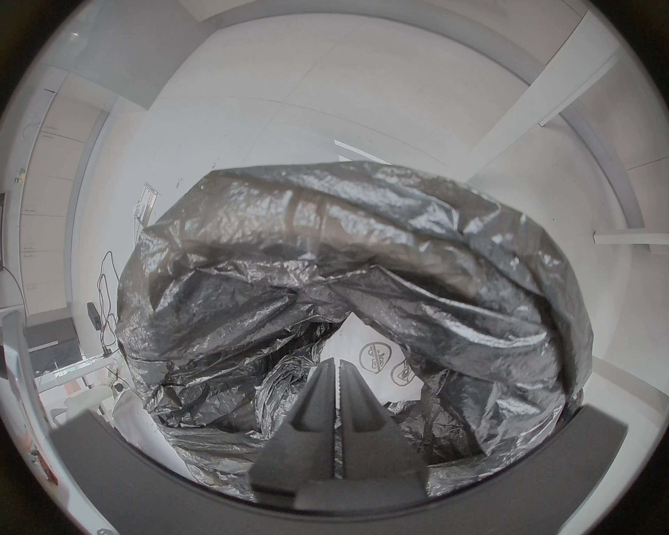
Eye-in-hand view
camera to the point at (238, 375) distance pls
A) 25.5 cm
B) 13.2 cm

B) 13.2 cm

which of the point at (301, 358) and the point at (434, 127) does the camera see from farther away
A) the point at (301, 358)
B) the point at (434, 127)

B) the point at (434, 127)

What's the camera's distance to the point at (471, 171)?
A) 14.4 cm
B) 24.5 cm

B) 24.5 cm

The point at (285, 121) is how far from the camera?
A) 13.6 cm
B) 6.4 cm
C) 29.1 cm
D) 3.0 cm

C) 29.1 cm

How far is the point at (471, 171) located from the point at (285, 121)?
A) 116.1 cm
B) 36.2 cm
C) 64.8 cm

B) 36.2 cm

